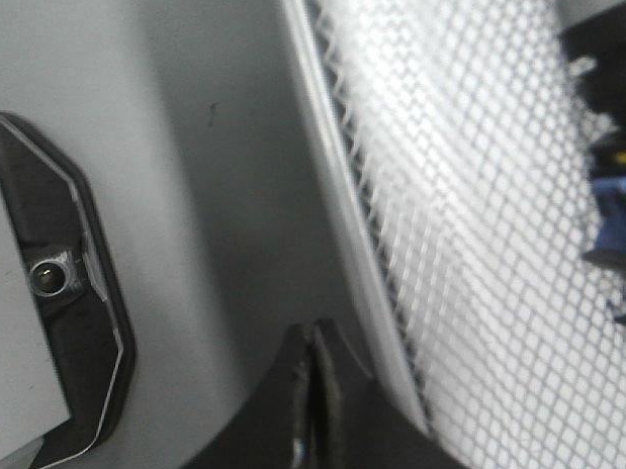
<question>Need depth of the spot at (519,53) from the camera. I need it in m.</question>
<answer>0.218 m</answer>
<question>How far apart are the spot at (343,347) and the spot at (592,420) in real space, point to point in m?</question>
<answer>0.179 m</answer>
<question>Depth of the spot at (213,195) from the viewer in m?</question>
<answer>0.930 m</answer>
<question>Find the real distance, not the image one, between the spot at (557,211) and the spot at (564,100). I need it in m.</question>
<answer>0.050 m</answer>
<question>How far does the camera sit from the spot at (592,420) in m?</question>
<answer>0.221 m</answer>
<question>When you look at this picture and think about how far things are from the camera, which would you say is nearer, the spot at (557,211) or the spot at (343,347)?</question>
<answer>The spot at (343,347)</answer>
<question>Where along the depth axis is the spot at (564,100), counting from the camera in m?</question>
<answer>0.222 m</answer>
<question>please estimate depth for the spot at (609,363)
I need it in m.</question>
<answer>0.223 m</answer>
